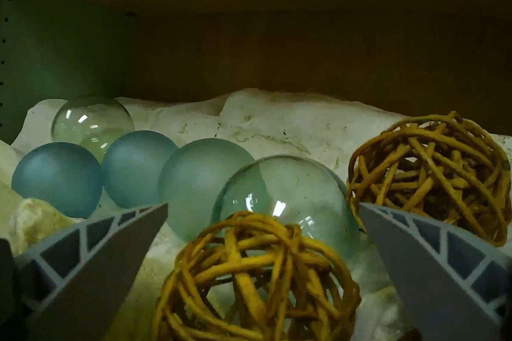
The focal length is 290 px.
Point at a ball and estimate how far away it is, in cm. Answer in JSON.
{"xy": [61, 174], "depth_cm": 24.5}
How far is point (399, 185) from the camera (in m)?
0.125
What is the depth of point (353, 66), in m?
0.389
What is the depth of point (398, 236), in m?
0.084
